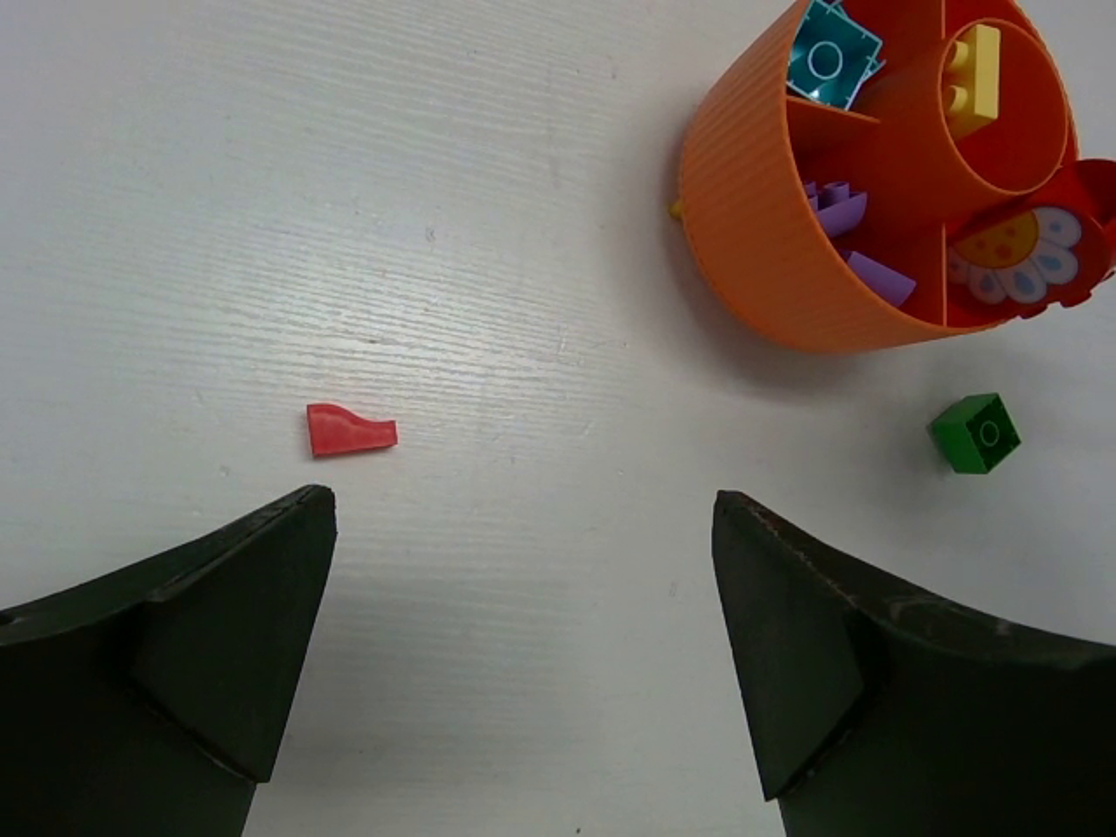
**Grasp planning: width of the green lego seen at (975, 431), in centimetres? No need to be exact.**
4 cm wide.

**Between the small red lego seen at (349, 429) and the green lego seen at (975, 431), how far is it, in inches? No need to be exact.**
My estimate is 13 in.

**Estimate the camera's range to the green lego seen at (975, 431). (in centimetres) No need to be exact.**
I'd estimate 36 cm.

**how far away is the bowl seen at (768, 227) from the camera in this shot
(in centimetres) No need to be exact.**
Approximately 25 cm.

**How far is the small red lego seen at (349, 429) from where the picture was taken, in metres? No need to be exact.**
0.26 m or so.

